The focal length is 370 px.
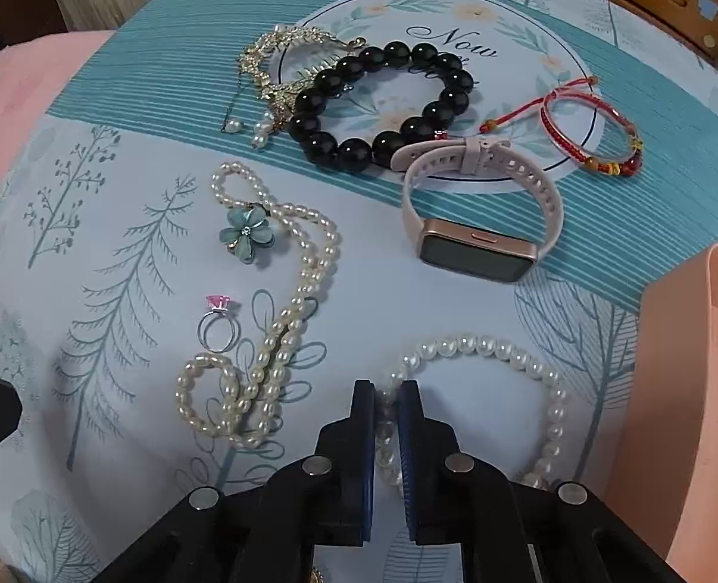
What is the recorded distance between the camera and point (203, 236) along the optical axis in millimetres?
156

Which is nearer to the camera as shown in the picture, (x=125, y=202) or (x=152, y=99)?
(x=125, y=202)

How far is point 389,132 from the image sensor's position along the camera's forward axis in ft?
0.49

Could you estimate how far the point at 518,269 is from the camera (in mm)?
126

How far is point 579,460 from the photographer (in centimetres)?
11.5

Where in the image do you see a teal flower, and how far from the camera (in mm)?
(245, 232), 150 mm

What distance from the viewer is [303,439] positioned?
5.01 inches

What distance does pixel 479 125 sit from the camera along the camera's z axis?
16.4cm

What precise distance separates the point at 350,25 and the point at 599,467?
285mm

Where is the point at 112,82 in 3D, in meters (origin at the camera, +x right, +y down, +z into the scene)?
(-0.201, -0.169, 0.208)

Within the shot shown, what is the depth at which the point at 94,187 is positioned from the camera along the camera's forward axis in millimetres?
174

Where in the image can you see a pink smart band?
(477,228)

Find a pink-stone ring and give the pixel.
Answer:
[217,326]

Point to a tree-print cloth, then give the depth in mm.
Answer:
(128,265), 155 mm

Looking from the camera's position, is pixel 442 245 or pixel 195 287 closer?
pixel 442 245

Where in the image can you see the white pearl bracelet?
(522, 366)

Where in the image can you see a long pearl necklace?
(308,277)

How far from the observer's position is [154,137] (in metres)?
0.18

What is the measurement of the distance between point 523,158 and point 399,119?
65 mm

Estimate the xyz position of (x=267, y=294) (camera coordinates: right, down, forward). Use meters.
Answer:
(-0.037, 0.001, 0.145)

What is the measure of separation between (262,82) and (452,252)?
0.14 meters

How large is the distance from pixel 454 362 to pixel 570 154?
120mm

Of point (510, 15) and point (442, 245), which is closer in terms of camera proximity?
point (442, 245)
